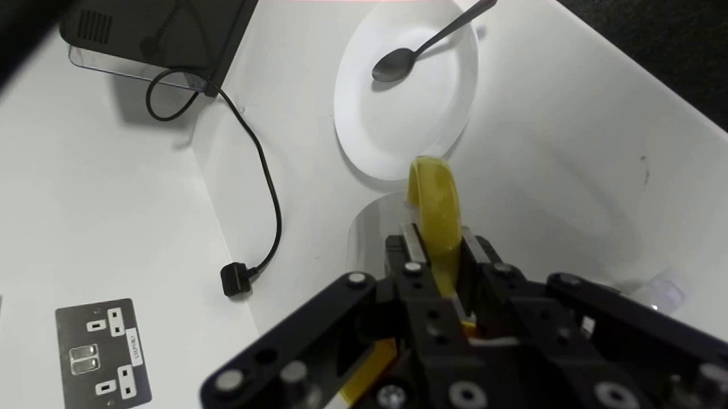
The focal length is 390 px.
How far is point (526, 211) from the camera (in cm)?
31.8
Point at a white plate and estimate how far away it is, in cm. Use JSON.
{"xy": [400, 120], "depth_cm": 40.6}
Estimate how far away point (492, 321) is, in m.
0.119
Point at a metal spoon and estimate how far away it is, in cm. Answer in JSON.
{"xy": [393, 67], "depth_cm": 39.9}
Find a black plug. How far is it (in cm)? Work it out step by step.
Position in the image: (236, 274)
Opposite edges: (222, 281), (254, 275)
Span in the image = √((254 − 222)² + (281 − 275)²) = 33 px
Real span ≈ 5.1 cm
Distance from the camera = focal length × real span / span in the image = 390 × 5.1 / 33 = 60.3 cm
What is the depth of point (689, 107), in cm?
24.8
